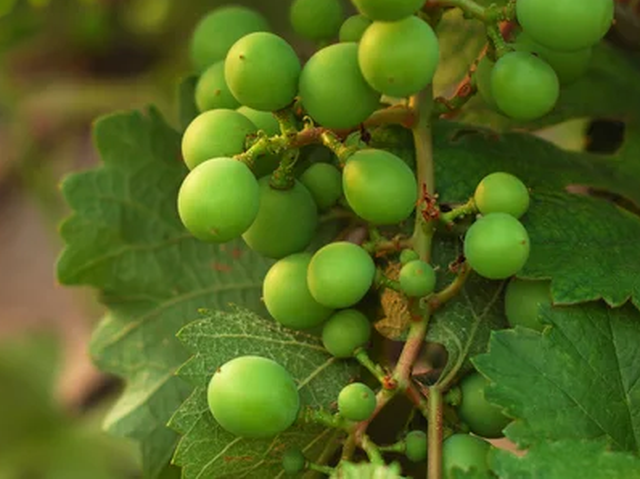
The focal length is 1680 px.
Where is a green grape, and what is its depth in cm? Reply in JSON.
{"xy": [565, 8], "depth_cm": 25.5}
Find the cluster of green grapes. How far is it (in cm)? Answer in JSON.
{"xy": [356, 172], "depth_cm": 26.1}
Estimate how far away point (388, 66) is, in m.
0.249
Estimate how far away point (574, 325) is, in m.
0.267
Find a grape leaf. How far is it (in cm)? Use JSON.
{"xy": [618, 384], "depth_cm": 26.7}
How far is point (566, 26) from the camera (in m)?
0.255
